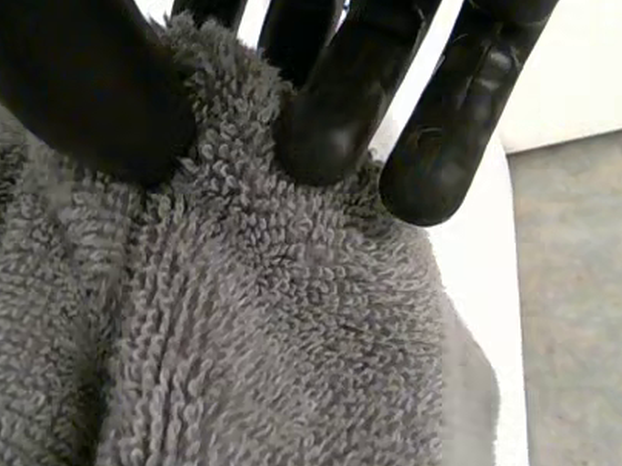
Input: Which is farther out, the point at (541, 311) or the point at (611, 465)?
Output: The point at (541, 311).
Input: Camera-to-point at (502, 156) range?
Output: 849 mm.
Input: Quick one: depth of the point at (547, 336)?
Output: 714 mm.
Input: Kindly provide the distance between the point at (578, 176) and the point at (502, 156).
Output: 95 mm.
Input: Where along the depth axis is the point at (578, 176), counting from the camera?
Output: 816 mm.
